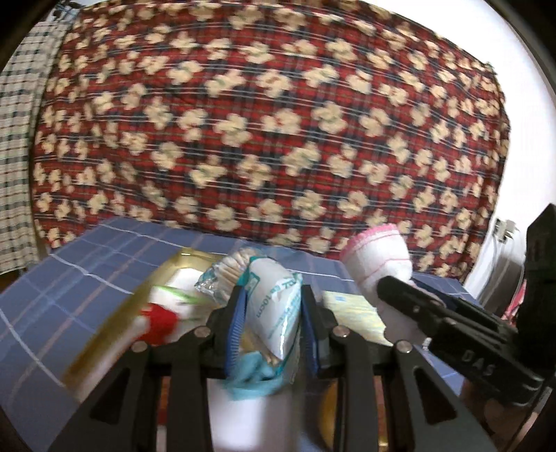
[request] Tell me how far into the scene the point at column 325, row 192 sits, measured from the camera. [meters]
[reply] 0.464 meters
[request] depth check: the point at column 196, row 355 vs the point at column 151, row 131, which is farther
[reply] the point at column 151, row 131
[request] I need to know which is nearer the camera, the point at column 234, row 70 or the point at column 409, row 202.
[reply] the point at column 234, row 70
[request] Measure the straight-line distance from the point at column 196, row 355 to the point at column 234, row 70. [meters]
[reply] 0.500 meters
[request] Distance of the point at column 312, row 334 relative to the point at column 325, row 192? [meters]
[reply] 0.424 meters
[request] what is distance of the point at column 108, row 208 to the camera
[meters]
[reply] 0.495 meters
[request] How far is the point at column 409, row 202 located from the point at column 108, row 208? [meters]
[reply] 0.867 meters
